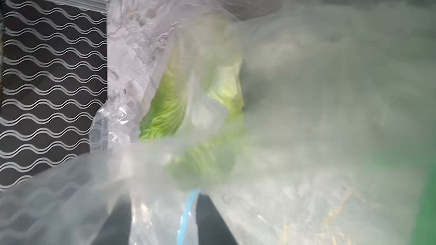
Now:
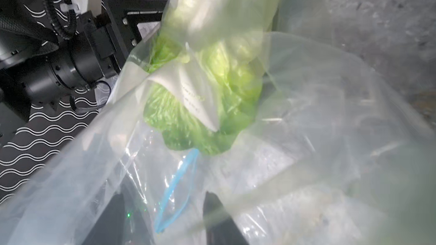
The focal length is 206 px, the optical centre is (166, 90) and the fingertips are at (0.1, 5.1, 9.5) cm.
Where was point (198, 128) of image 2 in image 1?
[203, 160]
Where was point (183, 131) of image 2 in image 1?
[191, 166]
